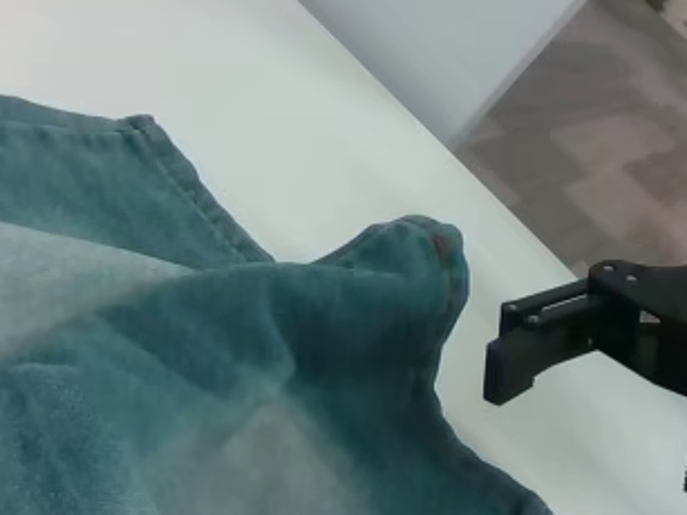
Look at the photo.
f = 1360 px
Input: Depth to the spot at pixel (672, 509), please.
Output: I'd say 668 millimeters.
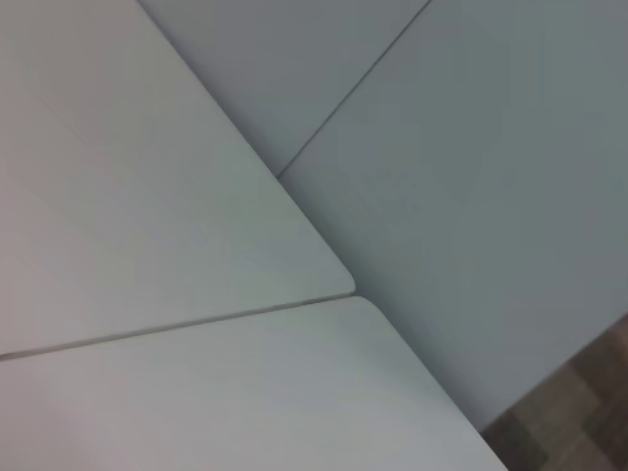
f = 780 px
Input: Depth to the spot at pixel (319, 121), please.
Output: I'd say 911 millimeters.
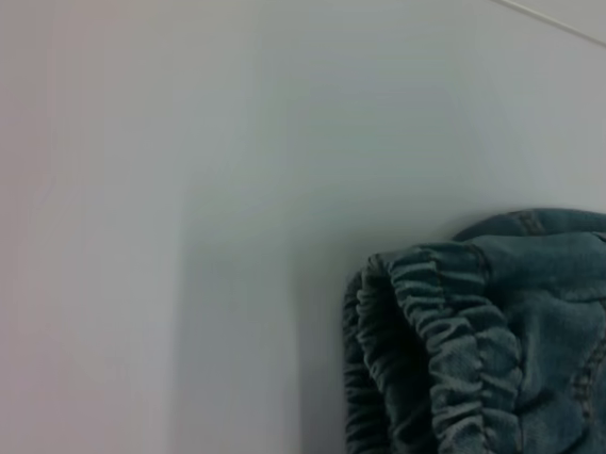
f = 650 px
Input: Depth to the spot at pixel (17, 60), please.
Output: I'd say 208 millimeters.
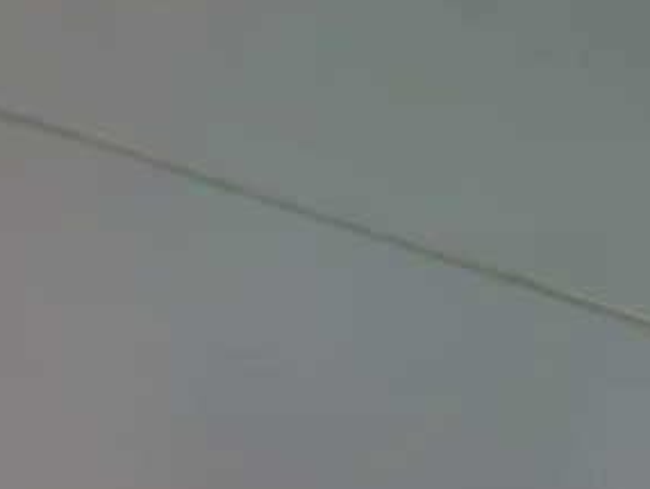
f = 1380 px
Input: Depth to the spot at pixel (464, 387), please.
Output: I'd say 326 millimeters.
